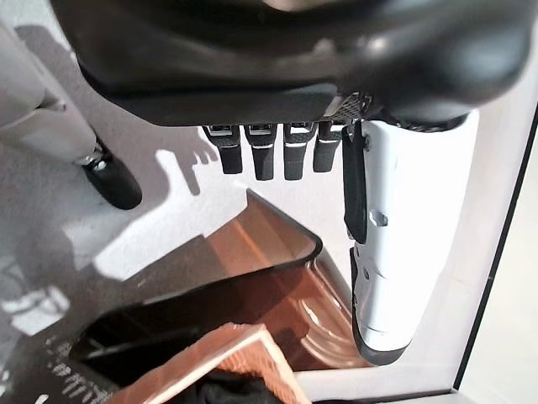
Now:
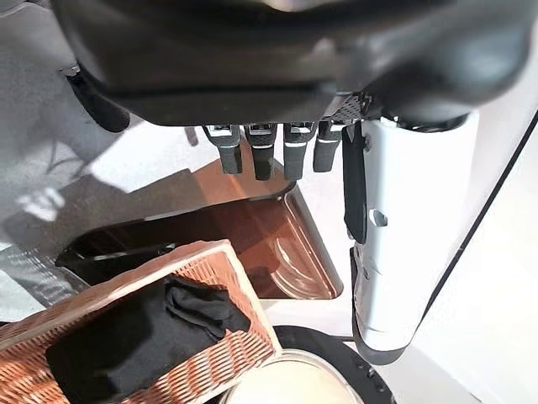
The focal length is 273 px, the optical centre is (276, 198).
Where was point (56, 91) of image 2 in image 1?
[70, 178]
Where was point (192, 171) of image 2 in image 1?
[205, 236]
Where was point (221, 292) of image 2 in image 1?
[256, 381]
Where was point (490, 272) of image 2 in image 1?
[525, 301]
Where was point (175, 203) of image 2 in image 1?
[190, 272]
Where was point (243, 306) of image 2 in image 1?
[282, 394]
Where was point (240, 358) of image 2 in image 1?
out of view
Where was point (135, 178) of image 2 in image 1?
[149, 252]
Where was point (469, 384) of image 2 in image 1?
out of view
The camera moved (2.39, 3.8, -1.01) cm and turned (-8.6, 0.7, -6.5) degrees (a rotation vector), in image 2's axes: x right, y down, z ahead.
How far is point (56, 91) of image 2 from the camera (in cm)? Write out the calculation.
Same point in image 1: (70, 178)
Lens distortion: small
With the camera's turn undone = (70, 178) rotated by (8.6, -0.7, 6.5) degrees = (65, 111)
Shift in y = 111 − 91 = 20 px
Pixels from centre = 111 − 198 = -87 px
Depth = (focal length × move down − pixels from centre × move ahead) / shift = (273 × 3.8 − (-87) × (-1.01)) / 20 = (1037.4 − 87.87) / 20 = 949.53 / 20 = 47.5 cm
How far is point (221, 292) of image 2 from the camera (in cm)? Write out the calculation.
Same point in image 1: (256, 381)
Lens distortion: small
With the camera's turn undone = (256, 381) rotated by (8.6, -0.7, 6.5) degrees = (238, 324)
Shift in y = 324 − 292 = 32 px
Pixels from centre = 324 − 198 = 126 px
Depth = (focal length × move down − pixels from centre × move ahead) / shift = (273 × 3.8 − 126 × (-1.01)) / 32 = (1037.4 − (-127.26)) / 32 = 1164.66 / 32 = 36.4 cm
